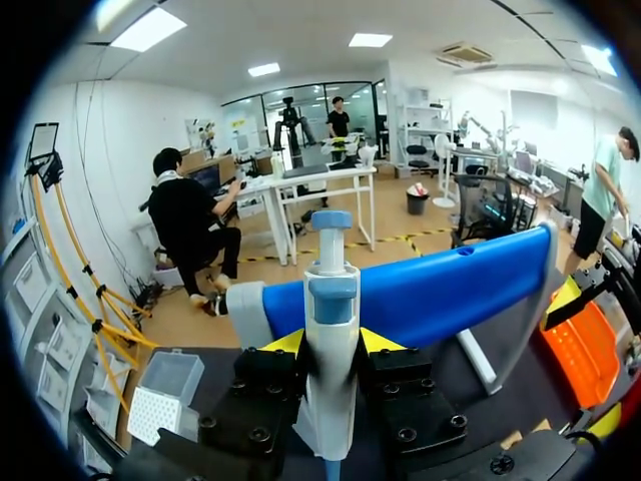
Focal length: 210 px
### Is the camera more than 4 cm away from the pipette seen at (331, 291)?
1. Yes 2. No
1

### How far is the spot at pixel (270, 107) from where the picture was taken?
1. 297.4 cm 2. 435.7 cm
2

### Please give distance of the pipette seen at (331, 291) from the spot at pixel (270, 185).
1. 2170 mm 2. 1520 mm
2

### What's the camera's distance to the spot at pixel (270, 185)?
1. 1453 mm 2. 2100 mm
1

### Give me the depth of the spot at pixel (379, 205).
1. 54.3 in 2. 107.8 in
2

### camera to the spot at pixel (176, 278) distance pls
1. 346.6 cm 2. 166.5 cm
2

